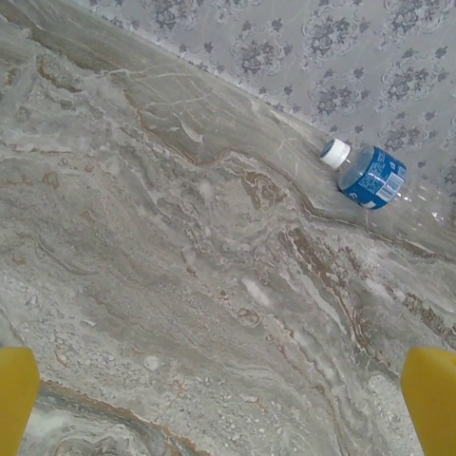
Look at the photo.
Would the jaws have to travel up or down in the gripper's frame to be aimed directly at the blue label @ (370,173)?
down
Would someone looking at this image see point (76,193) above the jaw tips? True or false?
true
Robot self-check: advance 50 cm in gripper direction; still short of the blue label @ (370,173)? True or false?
false
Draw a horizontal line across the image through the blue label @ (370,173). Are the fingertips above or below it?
below
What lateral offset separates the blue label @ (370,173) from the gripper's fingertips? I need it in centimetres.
right by 16.6
